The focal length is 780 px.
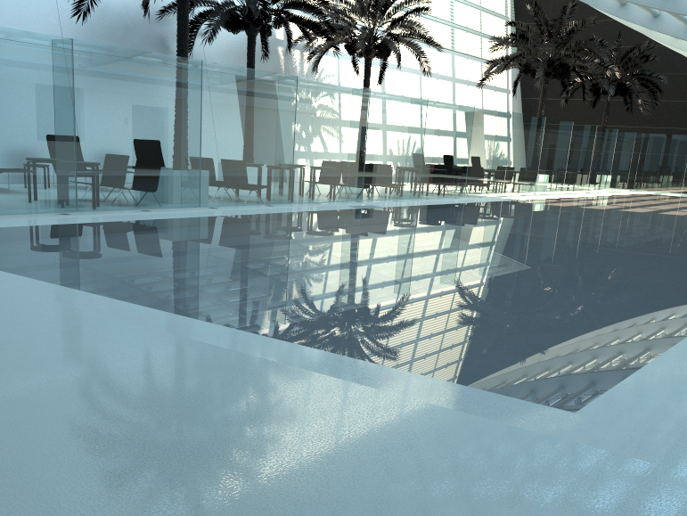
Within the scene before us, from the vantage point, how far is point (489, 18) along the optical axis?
1617 inches

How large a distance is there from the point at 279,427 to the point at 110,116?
10.8 meters

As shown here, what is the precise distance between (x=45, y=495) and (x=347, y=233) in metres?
10.1

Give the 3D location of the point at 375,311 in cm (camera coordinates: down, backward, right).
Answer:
(46, -673, 28)

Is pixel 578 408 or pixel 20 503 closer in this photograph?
pixel 20 503

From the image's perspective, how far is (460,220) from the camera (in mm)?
16513

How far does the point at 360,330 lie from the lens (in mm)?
5989

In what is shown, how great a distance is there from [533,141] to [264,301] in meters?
23.0

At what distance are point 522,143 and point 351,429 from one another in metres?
25.0

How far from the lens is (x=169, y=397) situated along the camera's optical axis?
13.0 feet

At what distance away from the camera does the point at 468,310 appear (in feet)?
23.1

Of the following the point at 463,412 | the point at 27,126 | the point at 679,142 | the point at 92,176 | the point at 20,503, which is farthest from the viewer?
the point at 679,142

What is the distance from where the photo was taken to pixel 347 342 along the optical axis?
557 centimetres

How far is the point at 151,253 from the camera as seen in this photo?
922 centimetres

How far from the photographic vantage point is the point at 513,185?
27471 millimetres

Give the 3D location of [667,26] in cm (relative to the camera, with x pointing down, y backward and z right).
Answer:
(-591, -2184, 841)

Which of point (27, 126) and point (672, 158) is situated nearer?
point (27, 126)

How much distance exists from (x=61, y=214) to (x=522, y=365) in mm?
9238

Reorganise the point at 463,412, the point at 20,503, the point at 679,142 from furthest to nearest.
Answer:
1. the point at 679,142
2. the point at 463,412
3. the point at 20,503

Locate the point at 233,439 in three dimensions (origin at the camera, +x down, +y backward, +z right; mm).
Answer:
(820, -3432, -501)

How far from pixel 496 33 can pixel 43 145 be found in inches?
1308

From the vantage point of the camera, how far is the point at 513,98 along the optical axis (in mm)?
42994

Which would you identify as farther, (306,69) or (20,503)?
(306,69)
